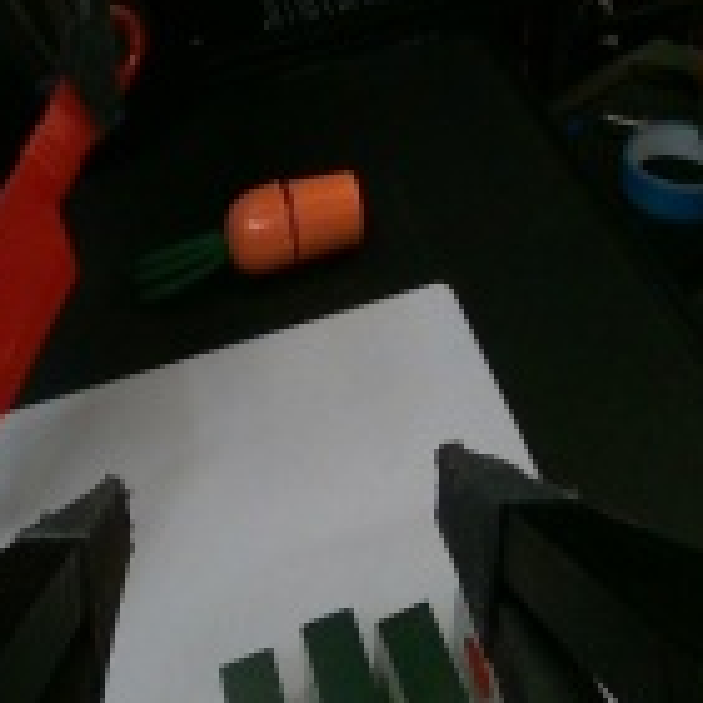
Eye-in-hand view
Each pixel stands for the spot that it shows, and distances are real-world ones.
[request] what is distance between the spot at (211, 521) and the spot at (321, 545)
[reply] 5.0 centimetres
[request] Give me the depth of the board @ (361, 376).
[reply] 38.7 centimetres
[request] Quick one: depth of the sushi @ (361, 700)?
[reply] 25.4 centimetres
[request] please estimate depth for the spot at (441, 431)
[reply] 36.3 centimetres
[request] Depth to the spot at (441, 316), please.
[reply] 41.0 centimetres
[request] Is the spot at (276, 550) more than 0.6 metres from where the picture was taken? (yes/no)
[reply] no
